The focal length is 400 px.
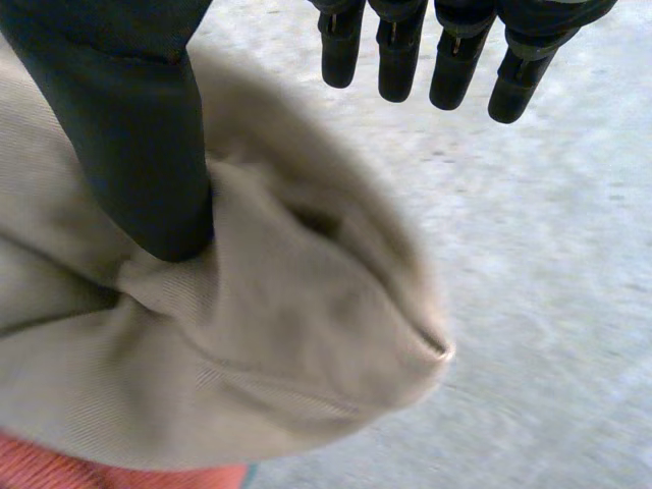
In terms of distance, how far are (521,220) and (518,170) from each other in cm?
7.4

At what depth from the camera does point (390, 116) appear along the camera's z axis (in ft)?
1.843

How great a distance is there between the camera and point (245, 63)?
53.8cm

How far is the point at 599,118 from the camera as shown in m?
0.577

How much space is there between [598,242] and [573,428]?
30.7cm

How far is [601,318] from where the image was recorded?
0.623 meters

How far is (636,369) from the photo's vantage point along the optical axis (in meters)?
0.639

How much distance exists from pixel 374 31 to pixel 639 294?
0.568 metres

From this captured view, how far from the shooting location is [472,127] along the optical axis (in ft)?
1.868

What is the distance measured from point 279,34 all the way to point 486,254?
429 millimetres

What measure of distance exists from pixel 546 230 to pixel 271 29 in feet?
1.605

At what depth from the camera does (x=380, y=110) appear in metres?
0.560

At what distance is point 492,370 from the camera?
0.627 meters

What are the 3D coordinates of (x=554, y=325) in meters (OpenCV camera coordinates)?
(0.362, 0.131, 0.621)

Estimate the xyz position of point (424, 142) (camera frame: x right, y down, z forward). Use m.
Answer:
(0.144, -0.141, 0.569)

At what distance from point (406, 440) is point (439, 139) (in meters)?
0.470

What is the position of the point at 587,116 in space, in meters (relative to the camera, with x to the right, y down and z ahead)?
(0.383, -0.180, 0.575)

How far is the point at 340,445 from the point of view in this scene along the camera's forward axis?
2.076ft
